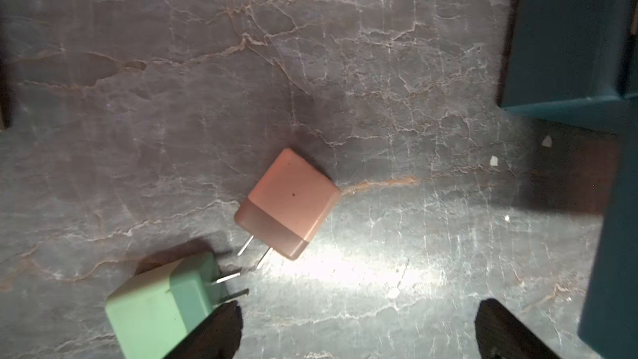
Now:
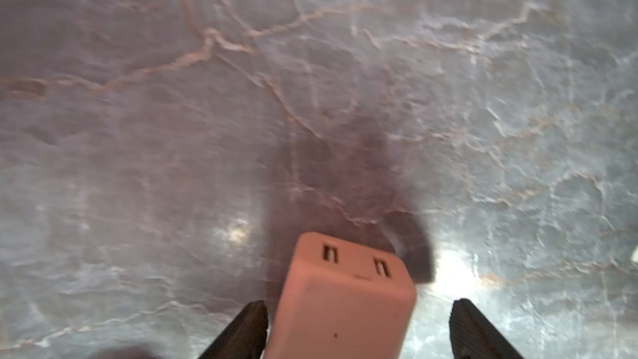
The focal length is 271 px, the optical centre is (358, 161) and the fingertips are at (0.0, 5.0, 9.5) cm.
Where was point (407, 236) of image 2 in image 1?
[361, 152]
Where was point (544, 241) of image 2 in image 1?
[439, 154]
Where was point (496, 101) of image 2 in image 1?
[403, 73]
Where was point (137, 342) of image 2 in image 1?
[193, 230]
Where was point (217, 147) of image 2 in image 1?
[247, 100]
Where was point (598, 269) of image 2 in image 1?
[472, 171]
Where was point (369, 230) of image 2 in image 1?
[338, 149]
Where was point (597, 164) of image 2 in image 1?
[462, 108]
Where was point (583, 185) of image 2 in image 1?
[456, 120]
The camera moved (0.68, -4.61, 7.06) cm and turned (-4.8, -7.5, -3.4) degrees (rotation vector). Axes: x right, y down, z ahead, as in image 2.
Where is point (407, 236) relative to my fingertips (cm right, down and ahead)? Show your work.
In image 1: (361, 152)
Lens distortion: small
With the camera's turn undone = (361, 152) rotated by (4.8, 7.5, 3.4) degrees = (398, 130)
Shift in y = 130 - 236 = -106 px
Pixels from centre = 130 - 161 = -31 px
Depth = (focal length · move down - pixels from centre · move ahead) / shift = (271 · (-4.61) - (-31) · 7.06) / (-106) = (-1249.31 - (-218.86)) / (-106) = -1030.45 / (-106) = 9.7 cm
Right of the camera ≈ 1.8 cm
Down from the camera ≈ 2.5 cm
Offset = (right, down, depth) - fingertips = (1.8, 2.5, 9.7) - (0.0, 5.0, 9.5) = (1.8, -2.5, 0.2) cm
Would closing now pinch that exact spot? no
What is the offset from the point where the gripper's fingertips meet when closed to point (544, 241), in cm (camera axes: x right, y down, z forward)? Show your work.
In image 1: (439, 154)
Lens distortion: small
With the camera's turn undone = (439, 154) rotated by (4.8, 7.5, 3.4) degrees = (481, 136)
Shift in y = 136 - 241 = -105 px
Pixels from centre = 136 - 161 = -25 px
Depth = (focal length · move down - pixels from centre · move ahead) / shift = (271 · (-4.61) - (-25) · 7.06) / (-105) = (-1249.31 - (-176.5)) / (-105) = -1072.81 / (-105) = 10.2 cm
Right of the camera = (x - centre x) · depth / focal length = (544 - 358) · 10.2 / 271 = 7.0 cm
Down from the camera = (y - centre y) · depth / focal length = (241 - 161) · 10.2 / 271 = 3.0 cm
Offset = (right, down, depth) - fingertips = (7.0, 3.0, 10.2) - (0.0, 5.0, 9.5) = (7.0, -2.0, 0.7) cm
Would closing now pinch that exact spot? no
